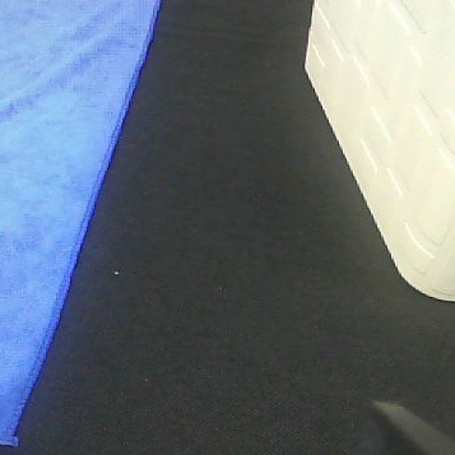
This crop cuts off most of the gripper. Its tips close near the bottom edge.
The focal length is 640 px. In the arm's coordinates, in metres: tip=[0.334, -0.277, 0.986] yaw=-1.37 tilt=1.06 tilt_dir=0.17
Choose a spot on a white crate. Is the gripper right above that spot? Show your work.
White crate: pixel (437, 153)
Spot straight below the gripper: below the picture
Error right in the picture ≈ 0.182 m
Error up in the picture ≈ 0.251 m
Picture right, in the arm's axes = (cos(yaw), sin(yaw)) = (cos(-1.37), sin(-1.37)) = (0.199, -0.980)
Picture up, in the arm's axes = (-sin(yaw), cos(yaw)) = (0.980, 0.199)
Move = error right × picture right + error up × picture up = 0.182 × (0.199, -0.980) + 0.251 × (0.980, 0.199) = (0.282, -0.128) m
Target = tip + move = (0.334, -0.277) + (0.282, -0.128) = (0.616, -0.405) m
Length of the move = √(0.282² + (-0.128)²) = 0.310 m
Lined up (within 0.02 m)? 0.310 ≥ 0.02, so no
